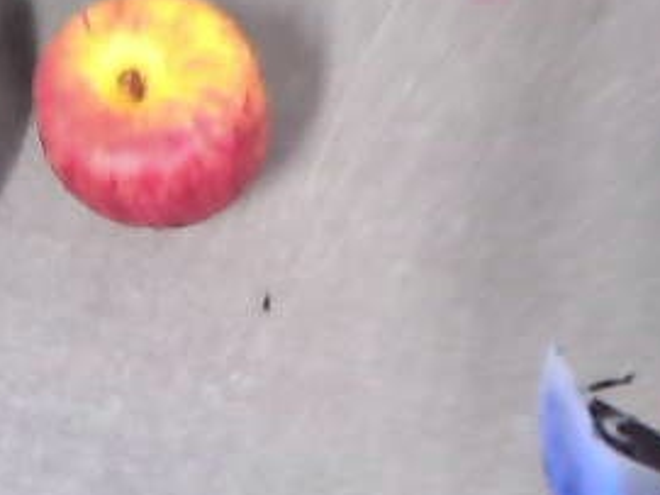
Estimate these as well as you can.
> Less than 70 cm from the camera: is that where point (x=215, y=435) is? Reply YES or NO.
YES
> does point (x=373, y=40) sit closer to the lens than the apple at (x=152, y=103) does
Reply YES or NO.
NO
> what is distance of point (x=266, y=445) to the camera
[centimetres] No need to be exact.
That's 35 cm.
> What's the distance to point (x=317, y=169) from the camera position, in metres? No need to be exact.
I'd say 0.37 m.
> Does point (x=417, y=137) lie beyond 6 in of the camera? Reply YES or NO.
YES
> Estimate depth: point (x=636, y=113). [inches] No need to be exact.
15 in or so.
